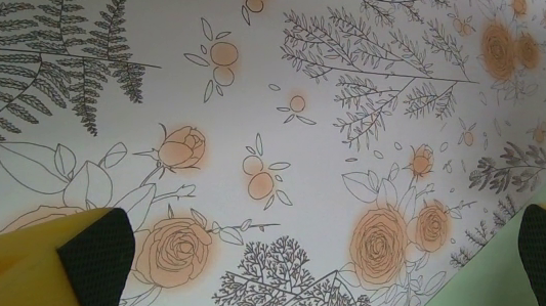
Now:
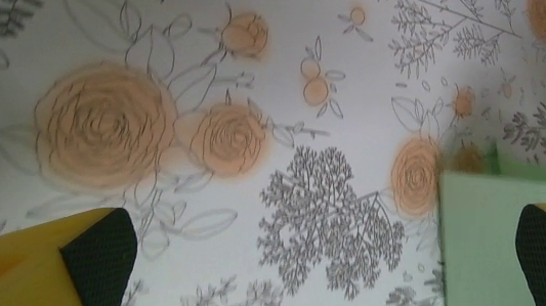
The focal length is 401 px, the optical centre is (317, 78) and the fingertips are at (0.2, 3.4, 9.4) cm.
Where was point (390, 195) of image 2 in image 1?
[351, 270]
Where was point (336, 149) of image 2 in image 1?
[288, 238]
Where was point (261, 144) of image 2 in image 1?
[209, 249]
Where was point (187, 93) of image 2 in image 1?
[128, 216]
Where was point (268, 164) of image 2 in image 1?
[218, 266]
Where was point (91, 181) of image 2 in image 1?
out of view
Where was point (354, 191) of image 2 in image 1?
[312, 274]
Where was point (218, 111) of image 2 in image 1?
[161, 226]
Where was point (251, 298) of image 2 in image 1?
out of view
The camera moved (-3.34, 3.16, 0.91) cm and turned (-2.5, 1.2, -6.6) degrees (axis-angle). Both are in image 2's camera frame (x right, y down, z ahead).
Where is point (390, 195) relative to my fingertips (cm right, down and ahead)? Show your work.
Same point in image 1: (351, 270)
Lens distortion: small
Corrected for the turn = (351, 270) rotated by (2.5, -1.2, 6.6) degrees = (321, 251)
Disparity in x = 321 - 390 = -69 px
Pixels from centre = 321 - 317 = 4 px
Depth = (focal length × move right - pixels from centre × move ahead) / disparity = (401 × (-3.34) - 4 × 0.91) / (-69) = (-1339.34 - 3.64) / (-69) = -1342.98 / (-69) = 19.5 cm
Right of the camera = (x - centre x) × depth / focal length = (390 - 317) × 19.5 / 401 = 3.5 cm
Down from the camera = (y - centre y) × depth / focal length = (195 - 78) × 19.5 / 401 = 5.7 cm
From the fingertips = (right, down, depth) - fingertips = (3.5, 5.7, 19.5) - (0.2, 3.4, 9.4) = (3.3, 2.3, 10.1) cm
Between the fingers? no
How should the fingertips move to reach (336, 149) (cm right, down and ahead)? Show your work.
Same point in image 1: (288, 238)
Lens distortion: small
Corrected for the turn = (288, 238) rotated by (2.5, -1.2, 6.6) degrees = (263, 214)
Disparity in x = 263 - 336 = -73 px
Pixels from centre = 263 - 317 = -54 px
Depth = (focal length × move right - pixels from centre × move ahead) / disparity = (401 × (-3.34) - (-54) × 0.91) / (-73) = (-1339.34 - (-49.14)) / (-73) = -1290.2 / (-73) = 17.7 cm
Right of the camera = (x - centre x) × depth / focal length = (336 - 317) × 17.7 / 401 = 0.8 cm
Down from the camera = (y - centre y) × depth / focal length = (149 - 78) × 17.7 / 401 = 3.1 cm
From the fingertips = (right, down, depth) - fingertips = (0.8, 3.1, 17.7) - (0.2, 3.4, 9.4) = (0.6, -0.3, 8.3) cm
Between the fingers? no
